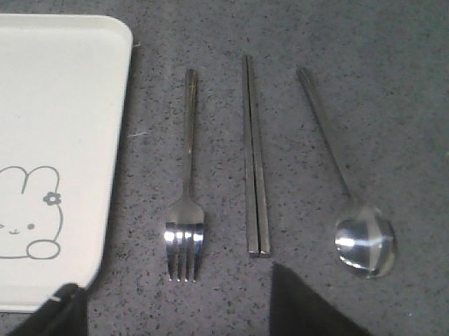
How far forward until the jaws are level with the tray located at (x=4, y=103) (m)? Roughly 0.237 m.
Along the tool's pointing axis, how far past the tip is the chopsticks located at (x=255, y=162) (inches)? About 7.4 in.
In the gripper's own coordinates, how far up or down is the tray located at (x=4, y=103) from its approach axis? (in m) The TCP, moving up or down in the end effector's frame to center on the tray located at (x=4, y=103), needs to go 0.022 m up.
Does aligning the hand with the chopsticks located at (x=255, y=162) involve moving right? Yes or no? yes
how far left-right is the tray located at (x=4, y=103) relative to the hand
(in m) Around 0.136 m to the left.
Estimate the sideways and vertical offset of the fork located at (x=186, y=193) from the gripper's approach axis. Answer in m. Aligning the claw with the fork located at (x=186, y=193) in the gripper's own frame takes 0.005 m to the right and 0.026 m down.
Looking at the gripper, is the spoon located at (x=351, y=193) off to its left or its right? Right.
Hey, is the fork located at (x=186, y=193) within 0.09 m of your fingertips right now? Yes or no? no
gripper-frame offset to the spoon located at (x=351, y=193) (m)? Move the gripper 0.115 m to the right, 0.027 m down and 0.167 m forward.
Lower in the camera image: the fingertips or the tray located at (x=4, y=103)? In the camera image, the fingertips appear lower than the tray located at (x=4, y=103).
